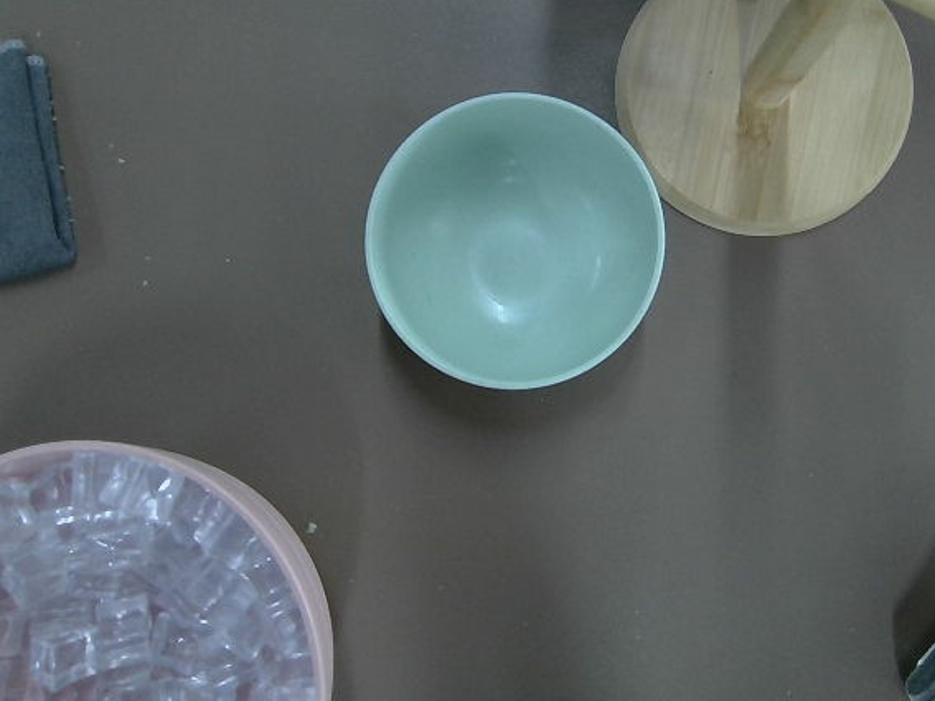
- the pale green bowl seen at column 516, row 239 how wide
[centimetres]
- 13.5 cm
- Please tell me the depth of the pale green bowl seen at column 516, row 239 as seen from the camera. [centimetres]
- 39.1 cm
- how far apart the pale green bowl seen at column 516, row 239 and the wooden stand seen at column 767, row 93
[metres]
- 0.141 m
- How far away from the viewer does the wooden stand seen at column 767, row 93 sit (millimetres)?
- 368 mm
